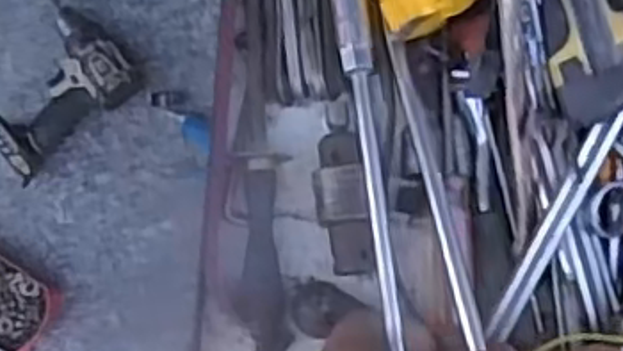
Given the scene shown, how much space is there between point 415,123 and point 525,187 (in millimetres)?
60

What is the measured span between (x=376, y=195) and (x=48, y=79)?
84.5cm

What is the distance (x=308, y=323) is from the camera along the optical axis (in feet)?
1.610

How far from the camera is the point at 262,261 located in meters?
0.503

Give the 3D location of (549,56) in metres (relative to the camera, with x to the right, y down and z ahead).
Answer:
(0.108, -0.055, 0.482)

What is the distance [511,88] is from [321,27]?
0.327ft

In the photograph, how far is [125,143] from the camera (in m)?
1.230

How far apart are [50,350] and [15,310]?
66 millimetres

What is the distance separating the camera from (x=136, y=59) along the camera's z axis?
124.5cm

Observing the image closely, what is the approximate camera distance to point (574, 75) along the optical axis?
0.471 metres

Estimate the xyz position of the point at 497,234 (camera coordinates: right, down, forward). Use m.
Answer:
(0.091, 0.029, 0.511)

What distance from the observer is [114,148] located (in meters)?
1.228

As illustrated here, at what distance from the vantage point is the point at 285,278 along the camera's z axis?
515 mm

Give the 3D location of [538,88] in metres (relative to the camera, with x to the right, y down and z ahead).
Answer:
(0.104, -0.040, 0.483)

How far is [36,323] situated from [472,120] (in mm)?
810

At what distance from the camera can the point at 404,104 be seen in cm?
50.1

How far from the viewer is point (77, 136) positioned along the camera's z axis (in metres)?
1.221
